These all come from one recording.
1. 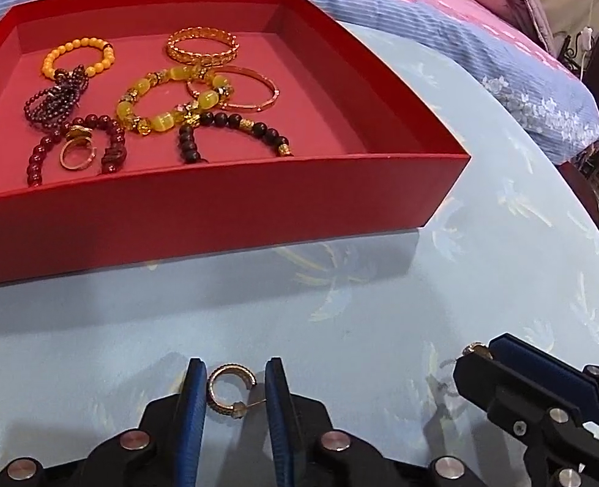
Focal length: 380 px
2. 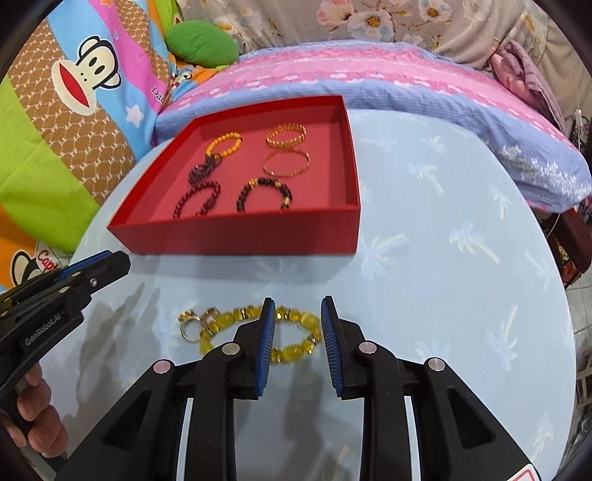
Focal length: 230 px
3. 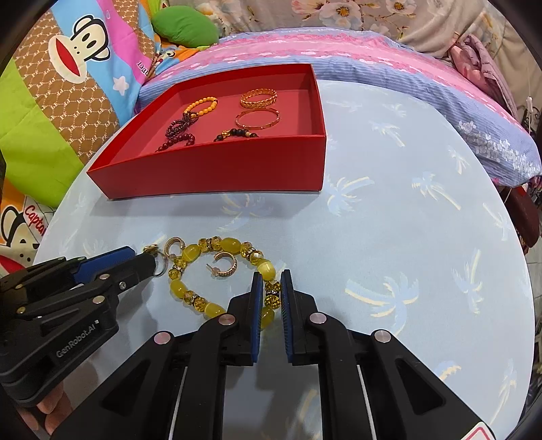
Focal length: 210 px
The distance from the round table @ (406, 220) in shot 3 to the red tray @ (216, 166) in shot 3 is 0.15 m.
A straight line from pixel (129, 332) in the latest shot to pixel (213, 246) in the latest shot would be 0.09 m long.
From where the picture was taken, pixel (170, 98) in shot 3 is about 0.28 m away.
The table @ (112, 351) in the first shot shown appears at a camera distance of 0.12 m.
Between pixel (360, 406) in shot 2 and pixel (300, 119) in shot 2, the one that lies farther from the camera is pixel (300, 119) in shot 2.
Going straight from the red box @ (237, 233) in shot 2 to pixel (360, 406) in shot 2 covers 0.14 m.
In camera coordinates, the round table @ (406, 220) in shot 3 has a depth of 0.14 m.
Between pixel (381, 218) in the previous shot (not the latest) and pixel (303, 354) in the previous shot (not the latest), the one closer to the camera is pixel (303, 354) in the previous shot (not the latest).
